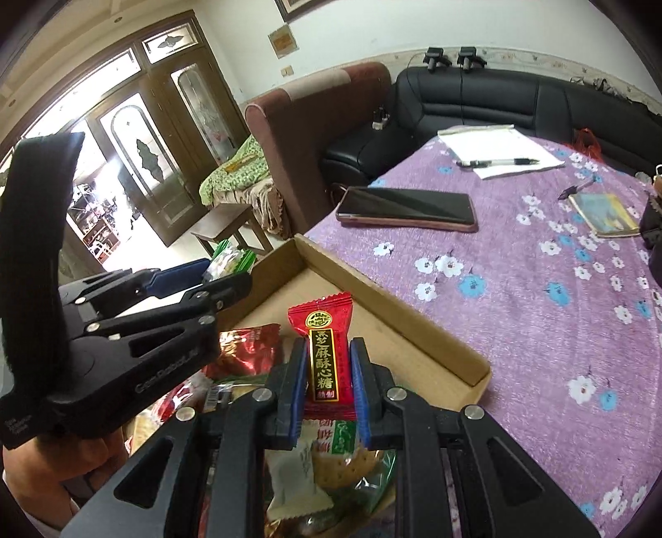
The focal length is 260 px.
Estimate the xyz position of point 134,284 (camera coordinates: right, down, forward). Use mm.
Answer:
(-125, 4, 127)

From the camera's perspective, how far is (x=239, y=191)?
5.396 feet

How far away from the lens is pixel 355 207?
0.935 feet

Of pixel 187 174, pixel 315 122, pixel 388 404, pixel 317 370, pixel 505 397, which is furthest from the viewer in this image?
pixel 187 174

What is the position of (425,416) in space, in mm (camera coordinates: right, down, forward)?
(28, 40, 63)

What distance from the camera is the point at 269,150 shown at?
1.087 m

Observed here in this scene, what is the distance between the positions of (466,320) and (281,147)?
3.710 ft

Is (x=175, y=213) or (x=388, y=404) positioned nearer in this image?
(x=388, y=404)

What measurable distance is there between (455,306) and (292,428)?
16.8 cm

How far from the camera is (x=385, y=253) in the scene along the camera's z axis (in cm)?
24.9

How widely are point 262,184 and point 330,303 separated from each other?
157.3 centimetres

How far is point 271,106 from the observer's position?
90.4cm

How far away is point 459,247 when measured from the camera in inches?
8.81

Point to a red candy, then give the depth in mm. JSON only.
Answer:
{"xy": [327, 356], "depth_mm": 106}

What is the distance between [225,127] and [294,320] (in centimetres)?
324.7

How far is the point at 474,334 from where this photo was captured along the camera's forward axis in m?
0.166

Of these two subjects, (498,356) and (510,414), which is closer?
(510,414)

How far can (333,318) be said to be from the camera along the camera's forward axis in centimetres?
12.5
